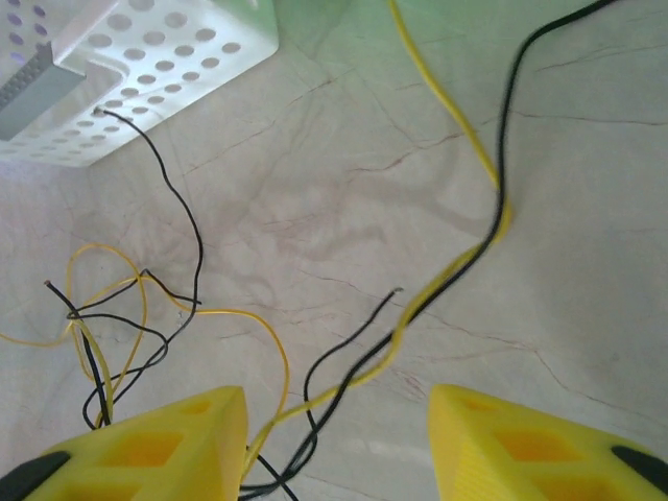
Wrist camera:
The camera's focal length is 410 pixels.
Question: right shift needed to reach the white basket at x=157, y=54? Write 1 for yes and 0 for no.
Answer: 0

Question: how far do the fingers have to go forward to get to the white basket at x=157, y=54
Answer: ~13.5cm.

